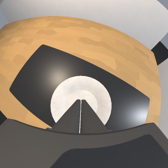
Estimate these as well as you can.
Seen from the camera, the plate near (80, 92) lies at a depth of 19.6 cm.
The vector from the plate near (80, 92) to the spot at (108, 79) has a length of 9.3 cm.
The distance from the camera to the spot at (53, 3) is 27.8 cm.
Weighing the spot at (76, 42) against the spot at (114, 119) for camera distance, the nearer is the spot at (114, 119).
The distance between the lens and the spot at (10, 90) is 17.3 cm.
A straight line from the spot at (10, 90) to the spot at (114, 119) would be 34.3 cm long.
